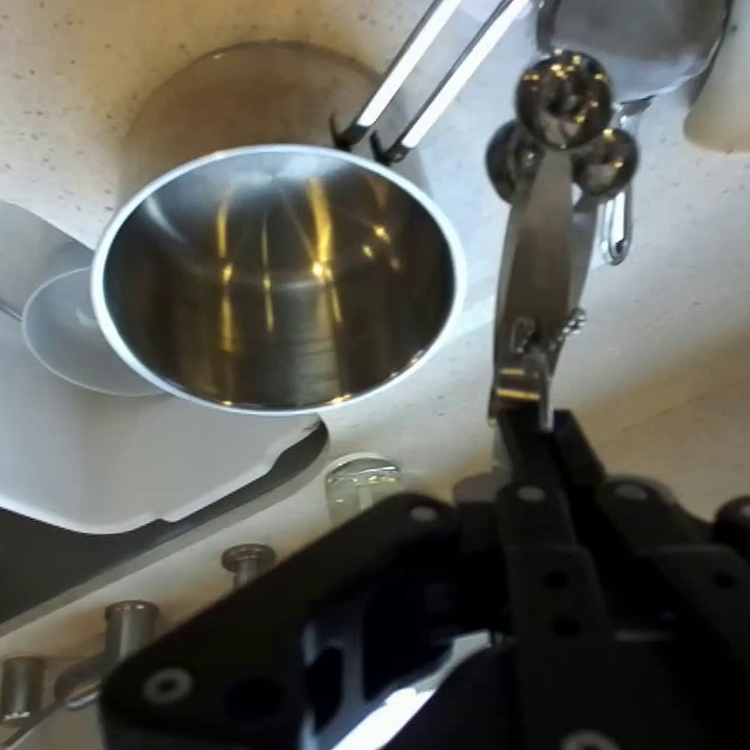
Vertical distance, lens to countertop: 14.2 inches
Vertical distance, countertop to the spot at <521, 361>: 10.2 inches
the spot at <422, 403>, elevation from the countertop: 0.0 inches
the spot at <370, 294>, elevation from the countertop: 1.9 inches
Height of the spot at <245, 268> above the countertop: 0.8 inches
